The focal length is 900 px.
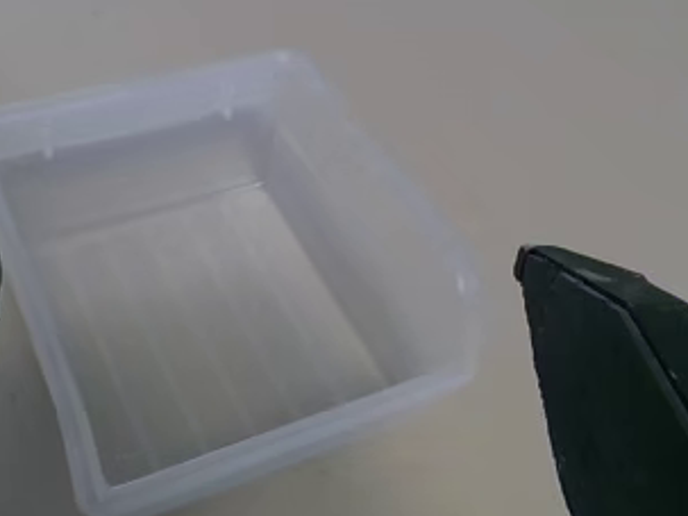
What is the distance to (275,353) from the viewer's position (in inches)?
9.78

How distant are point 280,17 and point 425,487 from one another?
0.204 metres

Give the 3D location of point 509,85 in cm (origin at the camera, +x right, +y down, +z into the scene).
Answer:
(6.1, -6.6, 35.2)

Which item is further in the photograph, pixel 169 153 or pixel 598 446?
pixel 169 153

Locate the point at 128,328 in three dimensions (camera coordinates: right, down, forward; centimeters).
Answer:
(-6.0, 1.9, 24.3)

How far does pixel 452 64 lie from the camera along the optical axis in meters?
0.354

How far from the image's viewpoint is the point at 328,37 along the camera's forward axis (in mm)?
353

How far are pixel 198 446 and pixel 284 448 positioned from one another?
23mm

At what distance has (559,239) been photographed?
29.8cm

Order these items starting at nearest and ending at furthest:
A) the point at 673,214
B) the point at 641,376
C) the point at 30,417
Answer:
the point at 641,376, the point at 30,417, the point at 673,214

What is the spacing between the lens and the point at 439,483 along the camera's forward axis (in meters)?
0.233

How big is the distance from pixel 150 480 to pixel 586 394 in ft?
0.406

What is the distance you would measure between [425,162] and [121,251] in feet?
0.356

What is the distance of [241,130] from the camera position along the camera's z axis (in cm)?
29.6

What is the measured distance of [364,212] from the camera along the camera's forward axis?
0.275 m

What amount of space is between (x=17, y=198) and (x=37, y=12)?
0.351ft

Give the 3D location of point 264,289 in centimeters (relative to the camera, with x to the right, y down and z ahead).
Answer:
(-2.4, 0.9, 26.2)

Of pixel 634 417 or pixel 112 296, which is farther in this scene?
pixel 112 296

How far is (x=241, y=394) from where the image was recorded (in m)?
0.237

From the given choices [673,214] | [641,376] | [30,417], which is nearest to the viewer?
[641,376]

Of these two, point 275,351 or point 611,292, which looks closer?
point 611,292

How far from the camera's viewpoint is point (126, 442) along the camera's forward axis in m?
0.221

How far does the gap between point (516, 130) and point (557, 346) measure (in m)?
0.224
